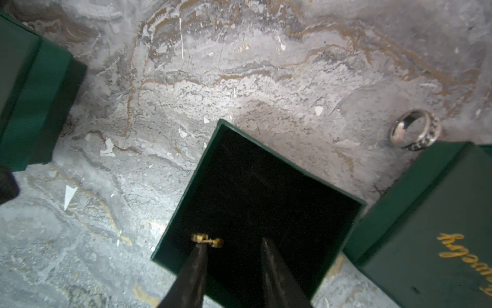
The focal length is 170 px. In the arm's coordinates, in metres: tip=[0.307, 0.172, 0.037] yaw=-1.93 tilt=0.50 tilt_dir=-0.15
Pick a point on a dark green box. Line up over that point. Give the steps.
Dark green box: at (252, 197)
Spot straight below the gripper: (241, 232)
Offset right in the picture ≈ 0.007 m
Offset up in the picture ≈ 0.023 m
Picture right, in the arm's axes = (cos(yaw), sin(yaw)) = (cos(-1.93), sin(-1.93)) = (-0.352, -0.936)
Picture up, in the arm's axes = (-sin(yaw), cos(yaw)) = (0.936, -0.352)
Move = offset right · picture right + offset up · picture up = 0.007 · (-0.352, -0.936) + 0.023 · (0.936, -0.352) = (0.019, -0.015) m
New position = tip + move = (0.307, 0.172) + (0.019, -0.015) = (0.326, 0.157) m
Distance to move = √(0.019² + (-0.015)²) = 0.024 m
Lined up already (within 0.02 m)? 0.024 ≥ 0.02, so no
